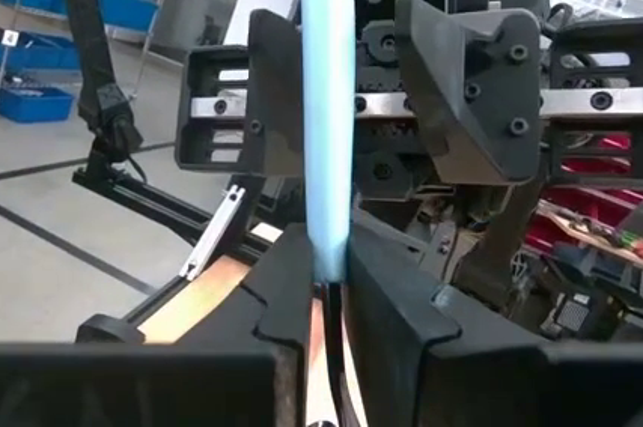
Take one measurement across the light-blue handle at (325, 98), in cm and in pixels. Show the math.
True size ≈ 1.0 cm
Opposite edges: (303, 100), (352, 97)
Size in pixels = √((352 - 303)² + (100 - 97)²) = 49 px
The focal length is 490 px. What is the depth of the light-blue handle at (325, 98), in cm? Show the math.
Distance = focal length × true size / size in pixels = 490 × 1.0 / 49 = 10.0 cm
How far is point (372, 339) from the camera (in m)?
0.078
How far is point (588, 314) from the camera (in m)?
2.444
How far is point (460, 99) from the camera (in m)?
0.138
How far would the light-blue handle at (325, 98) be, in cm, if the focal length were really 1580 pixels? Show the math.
Distance = focal length × true size / size in pixels = 1580 × 1.0 / 49 = 32.2 cm
